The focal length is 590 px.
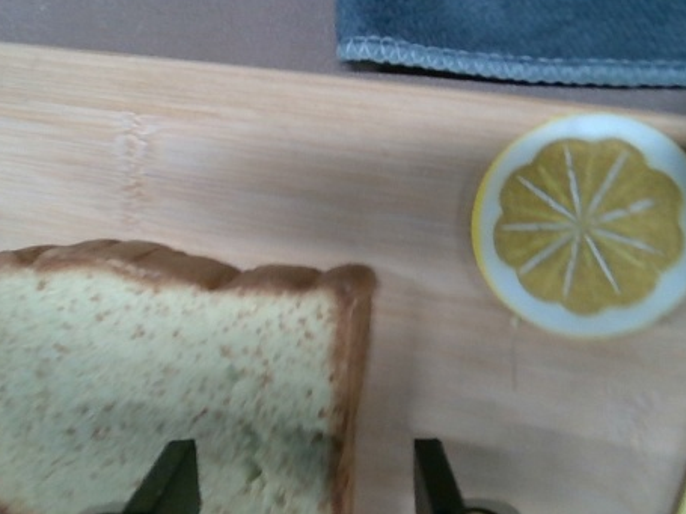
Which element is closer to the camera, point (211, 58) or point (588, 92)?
point (588, 92)

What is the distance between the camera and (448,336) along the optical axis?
16.9cm

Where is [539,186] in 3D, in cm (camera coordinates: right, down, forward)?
(5.1, -1.8, 15.0)

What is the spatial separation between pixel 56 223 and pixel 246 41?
89mm

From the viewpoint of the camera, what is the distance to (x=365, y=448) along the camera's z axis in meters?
0.185

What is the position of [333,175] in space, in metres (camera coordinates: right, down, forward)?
(-0.003, -0.023, 0.167)

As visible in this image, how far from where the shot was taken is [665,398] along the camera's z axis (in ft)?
0.514

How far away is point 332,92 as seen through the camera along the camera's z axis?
0.532 ft

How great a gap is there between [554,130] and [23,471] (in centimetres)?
20.5

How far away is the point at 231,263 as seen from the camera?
18.3 cm

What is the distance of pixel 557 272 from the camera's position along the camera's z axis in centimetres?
15.4

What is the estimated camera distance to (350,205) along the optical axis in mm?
168

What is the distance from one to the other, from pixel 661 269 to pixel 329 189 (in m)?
0.090

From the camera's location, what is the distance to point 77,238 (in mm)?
195

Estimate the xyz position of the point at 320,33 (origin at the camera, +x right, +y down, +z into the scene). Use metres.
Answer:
(-0.007, -0.065, 0.170)

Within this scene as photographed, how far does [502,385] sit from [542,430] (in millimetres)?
17

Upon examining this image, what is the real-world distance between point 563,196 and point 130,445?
15.2 centimetres

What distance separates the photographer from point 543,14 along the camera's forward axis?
0.493 ft

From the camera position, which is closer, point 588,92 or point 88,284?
point 588,92

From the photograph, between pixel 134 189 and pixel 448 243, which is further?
pixel 134 189

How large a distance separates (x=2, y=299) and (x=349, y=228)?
0.380ft
